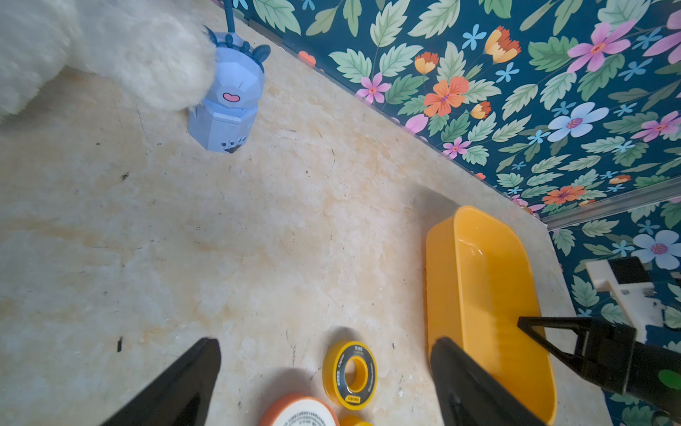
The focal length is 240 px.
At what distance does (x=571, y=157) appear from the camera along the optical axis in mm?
559

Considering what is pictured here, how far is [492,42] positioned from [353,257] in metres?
0.388

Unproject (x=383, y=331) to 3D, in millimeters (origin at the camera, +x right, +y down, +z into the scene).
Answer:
(64, 133, 288)

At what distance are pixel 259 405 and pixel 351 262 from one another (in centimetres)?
16.2

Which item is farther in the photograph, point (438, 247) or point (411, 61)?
point (411, 61)

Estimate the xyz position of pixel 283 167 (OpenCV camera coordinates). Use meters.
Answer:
(-0.058, -0.054, 0.296)

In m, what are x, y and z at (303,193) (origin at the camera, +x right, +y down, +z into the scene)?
(-0.033, -0.024, 0.298)

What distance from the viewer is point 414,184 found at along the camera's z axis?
17.03 inches

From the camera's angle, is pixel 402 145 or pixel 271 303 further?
pixel 402 145

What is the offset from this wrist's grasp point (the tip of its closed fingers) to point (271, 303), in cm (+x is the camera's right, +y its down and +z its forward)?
(-5.8, 3.1, 13.8)

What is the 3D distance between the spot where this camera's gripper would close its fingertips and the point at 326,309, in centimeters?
17.2

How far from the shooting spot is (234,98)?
0.205 metres

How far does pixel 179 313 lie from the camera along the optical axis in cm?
19.4

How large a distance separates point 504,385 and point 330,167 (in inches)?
15.05

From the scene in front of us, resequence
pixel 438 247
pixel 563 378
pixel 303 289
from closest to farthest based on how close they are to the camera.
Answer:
pixel 303 289 < pixel 438 247 < pixel 563 378

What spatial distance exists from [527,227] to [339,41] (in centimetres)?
64.4

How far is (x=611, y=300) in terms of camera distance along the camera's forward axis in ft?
1.974

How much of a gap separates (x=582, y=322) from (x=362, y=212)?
0.277 metres

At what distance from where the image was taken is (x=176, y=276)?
7.92 inches

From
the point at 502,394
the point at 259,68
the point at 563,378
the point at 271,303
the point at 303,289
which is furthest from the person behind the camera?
the point at 563,378

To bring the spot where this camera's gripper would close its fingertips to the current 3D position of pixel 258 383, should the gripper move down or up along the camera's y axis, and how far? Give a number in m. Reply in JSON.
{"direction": "down", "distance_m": 0.087}

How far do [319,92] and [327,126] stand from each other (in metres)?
0.060

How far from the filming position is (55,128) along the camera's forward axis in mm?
193

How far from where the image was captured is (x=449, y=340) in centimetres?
8.9

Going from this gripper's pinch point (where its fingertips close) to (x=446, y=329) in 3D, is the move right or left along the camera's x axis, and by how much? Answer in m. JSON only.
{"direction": "right", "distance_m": 0.137}

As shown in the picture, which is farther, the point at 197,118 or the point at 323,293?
the point at 323,293

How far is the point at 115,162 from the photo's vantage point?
0.207 meters
